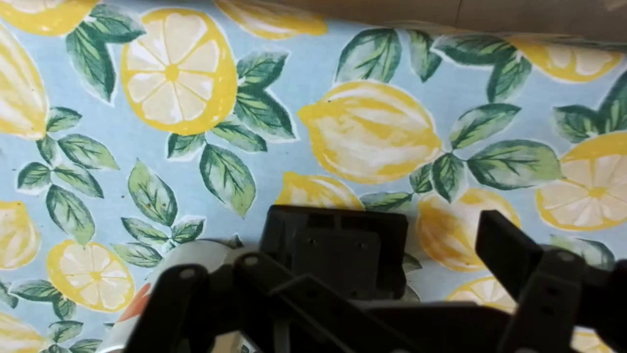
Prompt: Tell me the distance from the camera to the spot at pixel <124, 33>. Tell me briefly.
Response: Depth: 22.3 cm.

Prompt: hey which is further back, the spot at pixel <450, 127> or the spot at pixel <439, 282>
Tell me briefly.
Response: the spot at pixel <439, 282>

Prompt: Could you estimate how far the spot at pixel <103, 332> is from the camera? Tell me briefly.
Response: It's roughly 33.6 cm from the lens.

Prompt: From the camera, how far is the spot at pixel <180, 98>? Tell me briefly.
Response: 23.7 cm, roughly.

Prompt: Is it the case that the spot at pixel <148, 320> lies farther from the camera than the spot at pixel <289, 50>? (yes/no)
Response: no

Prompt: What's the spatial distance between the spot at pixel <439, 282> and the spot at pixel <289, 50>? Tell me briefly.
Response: About 20.9 cm apart.

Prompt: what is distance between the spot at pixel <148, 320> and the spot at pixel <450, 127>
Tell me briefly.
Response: It comes to 20.3 cm.

